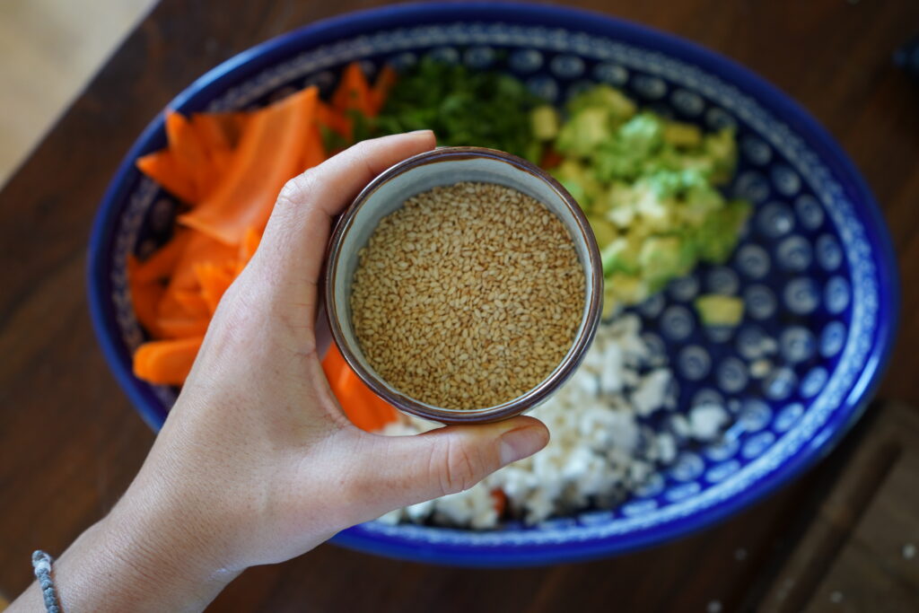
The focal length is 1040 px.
### farther from camera: the point at (645, 62) or the point at (282, 450)?
point at (645, 62)

### The point at (381, 339) and the point at (659, 299): which one is nearer to the camera?
point at (381, 339)

### Give me the depth of the small bowl seen at (435, 178). (Unit: inches) Just the number.
13.1

### Between the small bowl seen at (435, 178) and the point at (659, 299), what's the distance, in inches? Just the number.
6.1

### What's the distance between the point at (282, 450) and the point at (645, 62), in inches? Just the number.
8.6

